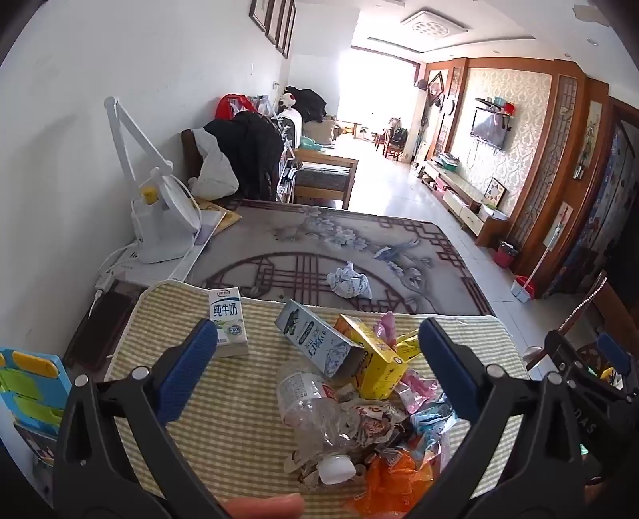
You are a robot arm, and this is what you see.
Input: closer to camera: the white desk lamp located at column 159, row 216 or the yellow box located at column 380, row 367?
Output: yellow box
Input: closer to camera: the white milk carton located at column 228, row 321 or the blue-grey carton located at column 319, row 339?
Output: blue-grey carton
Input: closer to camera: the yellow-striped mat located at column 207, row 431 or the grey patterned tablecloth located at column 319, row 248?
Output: yellow-striped mat
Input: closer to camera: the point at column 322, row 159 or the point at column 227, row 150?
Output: point at column 227, row 150
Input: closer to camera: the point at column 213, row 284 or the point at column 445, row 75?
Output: point at column 213, row 284
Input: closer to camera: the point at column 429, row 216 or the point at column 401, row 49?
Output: point at column 429, row 216
